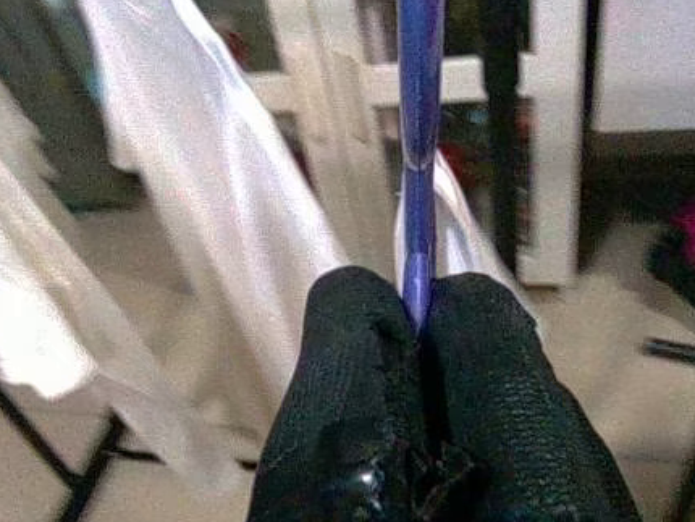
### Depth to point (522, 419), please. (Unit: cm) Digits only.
6.4

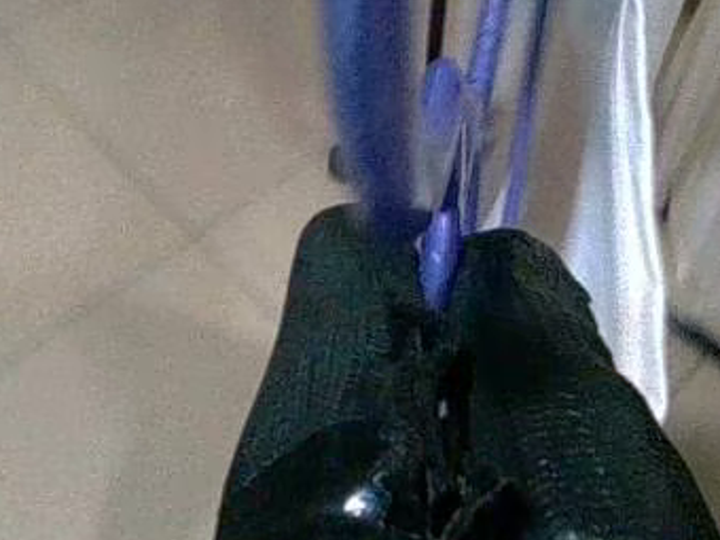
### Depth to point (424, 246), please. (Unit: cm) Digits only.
8.5

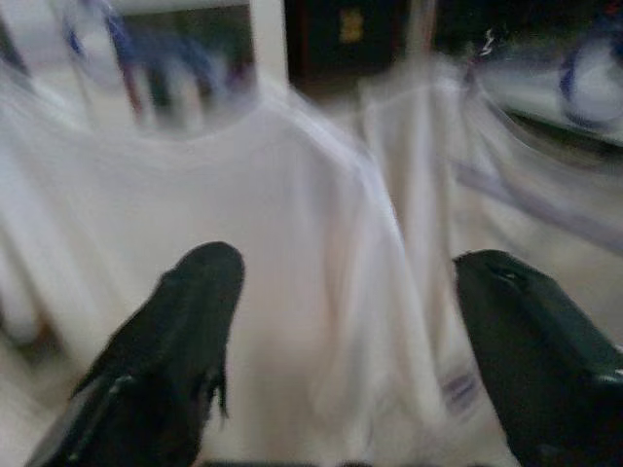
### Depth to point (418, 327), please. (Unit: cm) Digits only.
33.1

